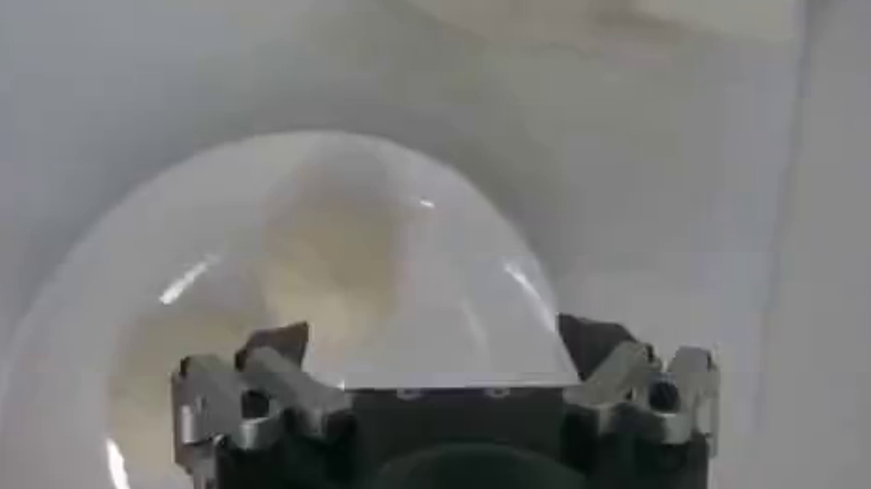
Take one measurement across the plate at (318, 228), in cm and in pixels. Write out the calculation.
Physical span ≈ 27.4 cm
Opposite edges: (2, 410), (508, 222)
Span in pixels = √((508 - 2)² + (410 - 222)²) = 540 px
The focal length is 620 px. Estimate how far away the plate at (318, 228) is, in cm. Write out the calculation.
Distance = focal length × physical span / span in pixels = 620 × 27.4 / 540 = 31.5 cm
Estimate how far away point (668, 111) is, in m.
0.45
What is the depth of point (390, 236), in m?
0.36
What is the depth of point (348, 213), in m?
0.35
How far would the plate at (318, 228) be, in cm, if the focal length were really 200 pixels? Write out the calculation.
Distance = focal length × physical span / span in pixels = 200 × 27.4 / 540 = 10.1 cm
